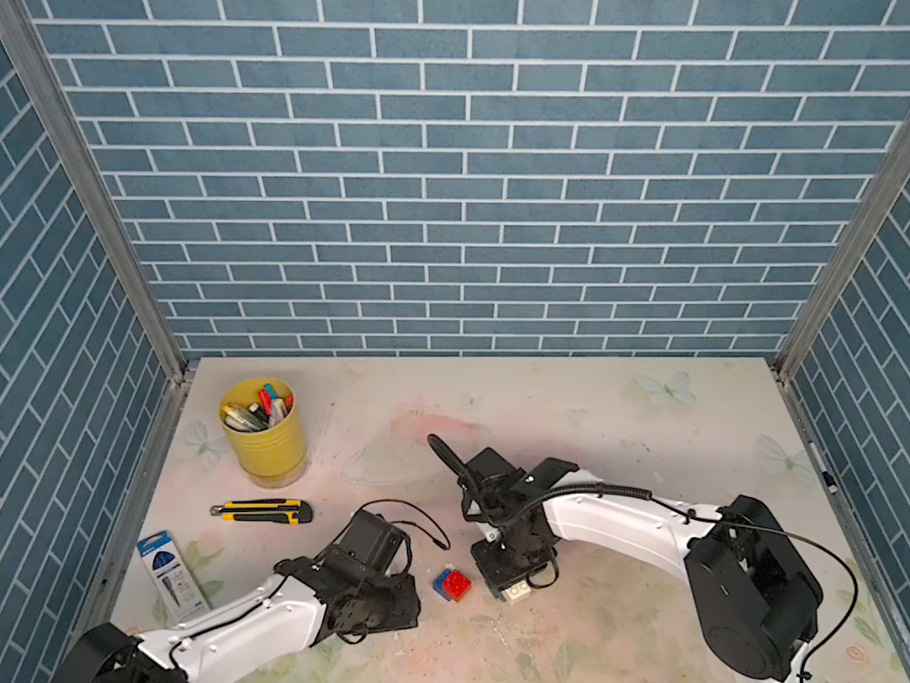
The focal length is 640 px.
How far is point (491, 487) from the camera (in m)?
0.758
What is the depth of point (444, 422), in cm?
114.4
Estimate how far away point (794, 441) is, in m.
1.137
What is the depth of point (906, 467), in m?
0.946
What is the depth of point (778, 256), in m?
1.091
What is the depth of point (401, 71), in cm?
85.1
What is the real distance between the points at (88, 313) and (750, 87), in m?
1.021
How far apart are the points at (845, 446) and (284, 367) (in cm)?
101.9
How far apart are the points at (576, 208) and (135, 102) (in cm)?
65.5
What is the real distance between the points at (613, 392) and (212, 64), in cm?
82.4
